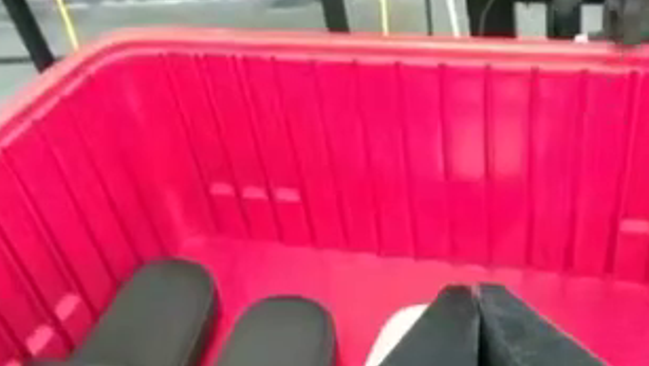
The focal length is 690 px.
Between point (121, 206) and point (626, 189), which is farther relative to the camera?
point (121, 206)

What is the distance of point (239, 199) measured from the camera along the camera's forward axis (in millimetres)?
624

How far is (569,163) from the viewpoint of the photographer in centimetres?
48.5

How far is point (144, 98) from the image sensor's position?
1.908 feet

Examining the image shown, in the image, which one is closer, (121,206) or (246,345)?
(246,345)

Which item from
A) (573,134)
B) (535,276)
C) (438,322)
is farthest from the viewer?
(535,276)

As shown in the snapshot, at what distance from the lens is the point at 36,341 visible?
0.516 m

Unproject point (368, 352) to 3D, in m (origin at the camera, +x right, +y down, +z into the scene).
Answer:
(0.036, 0.132, 0.530)

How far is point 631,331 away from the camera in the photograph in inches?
19.40

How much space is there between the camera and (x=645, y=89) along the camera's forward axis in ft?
1.422

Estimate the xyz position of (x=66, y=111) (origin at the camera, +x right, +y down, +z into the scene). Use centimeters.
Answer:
(-18.6, -5.2, 52.7)

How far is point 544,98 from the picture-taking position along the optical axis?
46.2 centimetres

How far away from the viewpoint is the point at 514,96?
1.537 ft

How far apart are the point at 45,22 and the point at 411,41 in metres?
3.660

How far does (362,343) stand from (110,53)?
0.302 meters

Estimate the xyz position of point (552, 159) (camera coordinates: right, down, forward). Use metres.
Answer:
(0.168, -0.017, 0.487)

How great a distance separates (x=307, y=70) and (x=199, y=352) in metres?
0.231

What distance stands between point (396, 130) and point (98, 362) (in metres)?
0.274

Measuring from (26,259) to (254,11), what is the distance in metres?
3.292

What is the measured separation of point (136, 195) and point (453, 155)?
10.80 inches

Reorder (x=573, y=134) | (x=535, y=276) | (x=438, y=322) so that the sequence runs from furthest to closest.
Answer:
(x=535, y=276)
(x=573, y=134)
(x=438, y=322)

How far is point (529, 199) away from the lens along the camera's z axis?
51.4cm

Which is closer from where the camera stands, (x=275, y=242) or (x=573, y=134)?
(x=573, y=134)
